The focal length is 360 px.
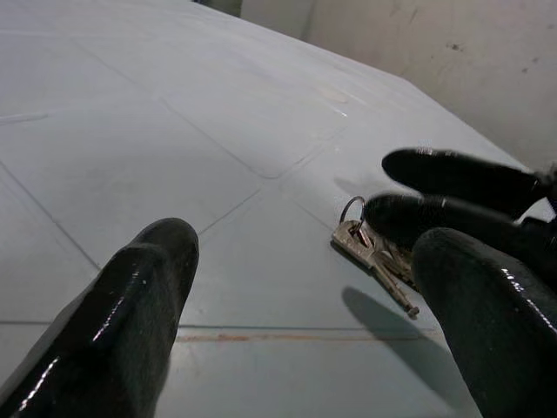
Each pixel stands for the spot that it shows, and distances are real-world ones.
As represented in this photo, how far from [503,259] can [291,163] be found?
174 millimetres

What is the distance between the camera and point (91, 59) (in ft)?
0.862

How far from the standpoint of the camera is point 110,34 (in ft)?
1.081

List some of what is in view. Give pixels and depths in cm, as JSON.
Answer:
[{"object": "keys", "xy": [374, 256], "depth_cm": 17.6}]

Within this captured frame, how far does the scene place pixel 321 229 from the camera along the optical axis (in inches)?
7.27

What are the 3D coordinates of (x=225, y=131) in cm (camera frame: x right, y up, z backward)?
(-4.0, 5.2, -24.3)

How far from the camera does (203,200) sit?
168 millimetres

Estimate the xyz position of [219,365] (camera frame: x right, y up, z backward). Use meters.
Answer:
(-0.019, -0.046, -0.103)

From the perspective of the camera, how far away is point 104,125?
19.2 cm

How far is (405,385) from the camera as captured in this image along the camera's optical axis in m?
0.122

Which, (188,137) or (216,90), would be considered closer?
(188,137)

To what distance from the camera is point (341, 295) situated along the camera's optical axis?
149 mm

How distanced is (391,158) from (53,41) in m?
0.263

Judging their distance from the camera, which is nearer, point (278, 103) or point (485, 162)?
point (485, 162)

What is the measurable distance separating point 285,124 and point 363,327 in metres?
0.200

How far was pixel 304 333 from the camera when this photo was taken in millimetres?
125

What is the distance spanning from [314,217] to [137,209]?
9.0cm

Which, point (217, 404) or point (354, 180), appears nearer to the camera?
point (217, 404)
